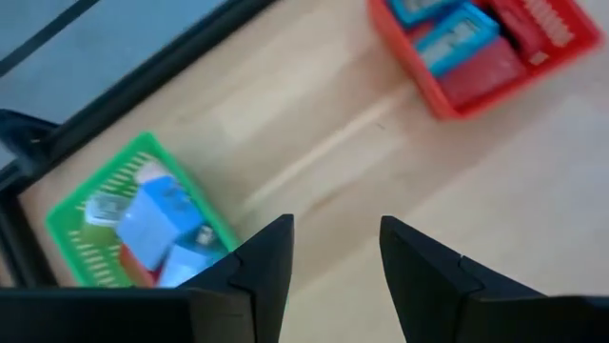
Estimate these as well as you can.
- Is the red basket located at (485, 48) more than 20 in from where the picture was taken?
[A] No
[B] Yes
- [A] No
- How far off is the red basket located at (485, 48) from the green basket located at (133, 229)?
[A] 11.8 in
[B] 7.6 in
- [A] 11.8 in
- Is distance camera to the surface at (88, 115) smaller than 6 in?
[A] No
[B] Yes
- [A] No
